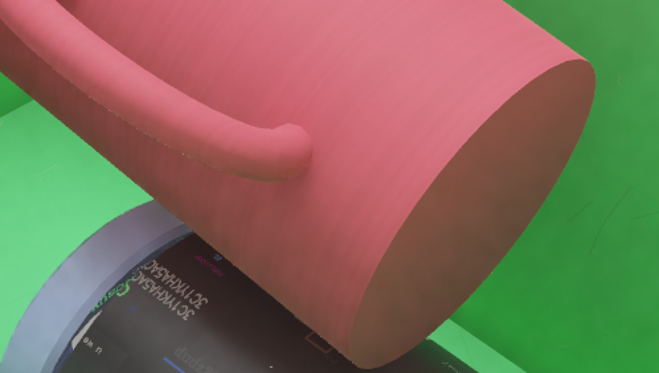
> Determine the distance from the point at [420, 57] to the mug near [306, 54]. Tell me briefly.
roughly 0.9 inches
> Could you work out the distance between the point at [299, 220] and the point at [294, 340]? Tell me briefly.
2.0 inches
> From the camera, how far is the mug near [306, 54]? Tell me briefly.
12.5 inches, roughly.
> What depth would a depth sensor at the camera report for the point at [25, 270]? Tell me briefly.
The depth is 19.3 inches.
> camera to the point at [383, 351] distance pls
Tell me briefly.
The point at [383, 351] sits about 13.8 inches away.
> What distance separates the point at [567, 287] from the camera? Tell me briefly.
About 17.9 inches from the camera.
> How far does the camera sit from the point at [617, 306]? Tell me briefly.
Looks like 17.5 inches.
> How far back from the lens is the point at [299, 220]? Tell me briefly.
It's 12.6 inches away.
